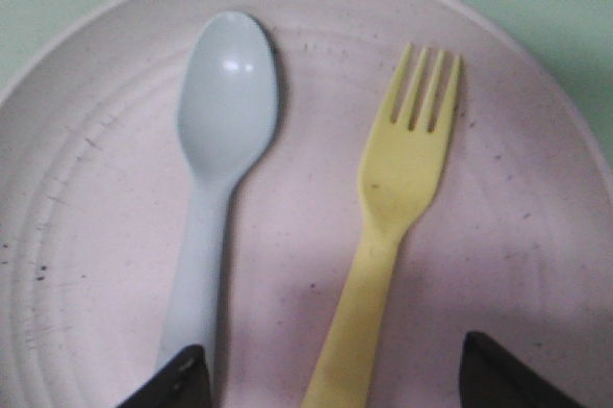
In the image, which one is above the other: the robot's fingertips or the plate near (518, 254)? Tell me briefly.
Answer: The plate near (518, 254) appears above the robot's fingertips in the image.
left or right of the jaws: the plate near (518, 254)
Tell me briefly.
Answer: For the plate, it's right.
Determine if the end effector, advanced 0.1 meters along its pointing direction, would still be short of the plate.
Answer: nope
